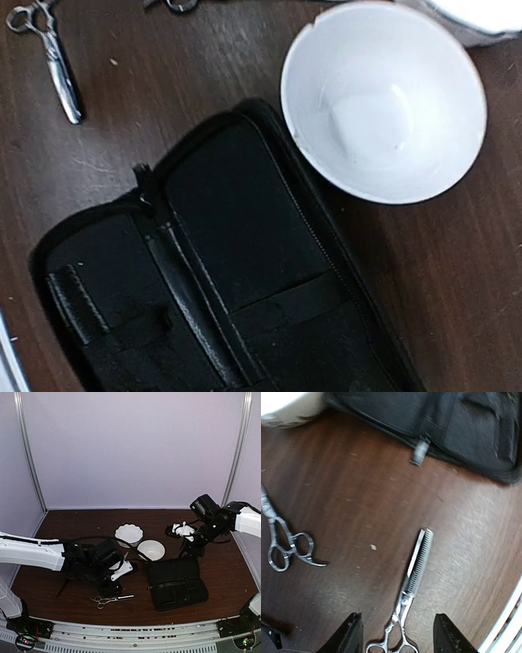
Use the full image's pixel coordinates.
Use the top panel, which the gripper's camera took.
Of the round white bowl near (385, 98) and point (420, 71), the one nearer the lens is point (420, 71).
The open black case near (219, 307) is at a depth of 22.0 centimetres.
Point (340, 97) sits 23.3 centimetres from the camera.
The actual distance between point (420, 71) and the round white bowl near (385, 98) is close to 3.7 centimetres.
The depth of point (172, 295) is 22.5 centimetres.
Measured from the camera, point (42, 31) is 25.7 centimetres away.
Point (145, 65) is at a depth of 25.0 centimetres.
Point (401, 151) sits 22.1 centimetres from the camera.
